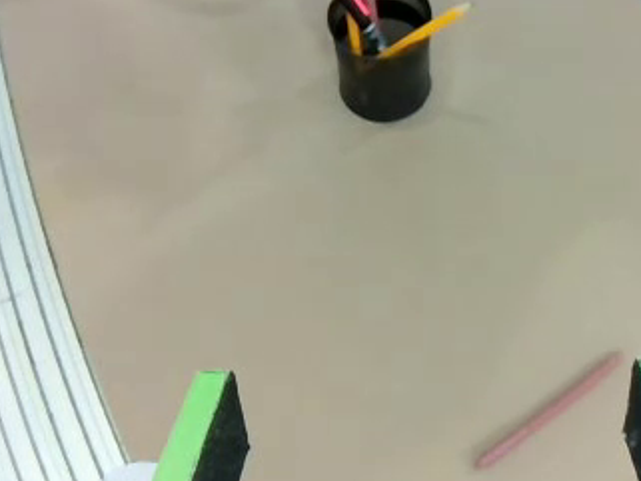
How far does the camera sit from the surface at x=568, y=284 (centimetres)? 54.8 cm
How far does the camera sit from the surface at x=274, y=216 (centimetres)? 60.2 cm
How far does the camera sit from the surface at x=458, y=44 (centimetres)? 63.9 cm
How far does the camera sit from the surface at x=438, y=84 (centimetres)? 62.6 cm
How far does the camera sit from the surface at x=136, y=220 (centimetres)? 61.8 cm
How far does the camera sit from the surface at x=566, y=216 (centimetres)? 56.7 cm
